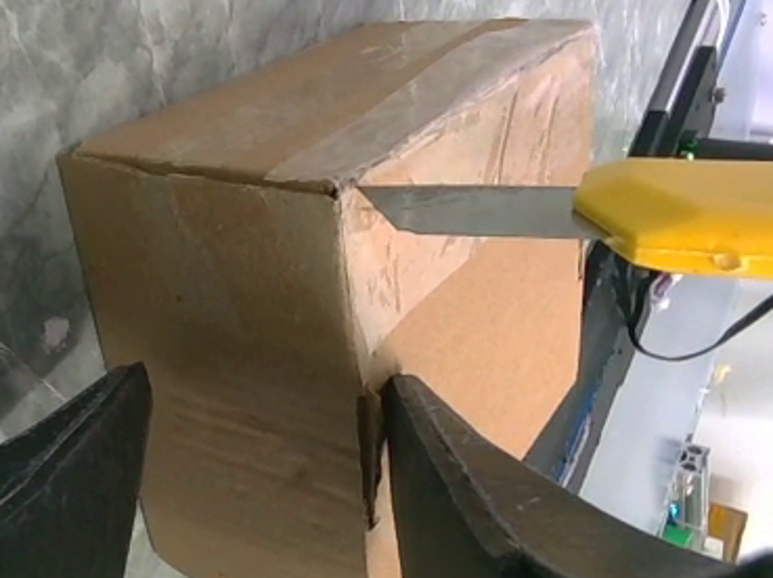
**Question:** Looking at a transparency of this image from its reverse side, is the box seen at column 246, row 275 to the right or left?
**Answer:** Right

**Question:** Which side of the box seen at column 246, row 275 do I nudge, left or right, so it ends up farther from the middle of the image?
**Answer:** Right

